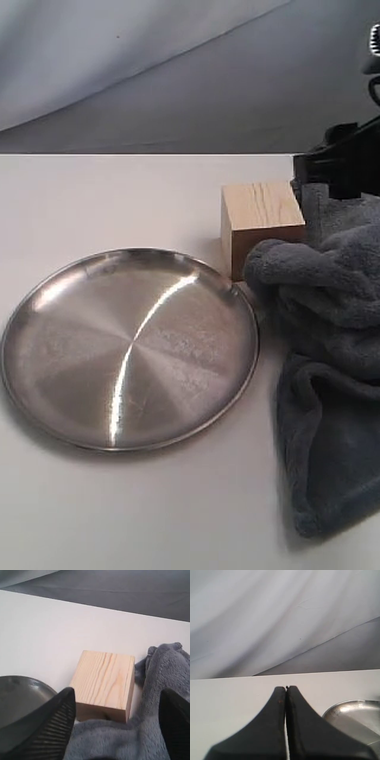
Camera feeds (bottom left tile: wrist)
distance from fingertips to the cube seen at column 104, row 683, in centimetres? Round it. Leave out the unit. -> 13
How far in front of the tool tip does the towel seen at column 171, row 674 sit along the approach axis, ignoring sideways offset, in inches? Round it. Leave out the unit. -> 6
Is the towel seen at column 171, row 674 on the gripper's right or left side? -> right
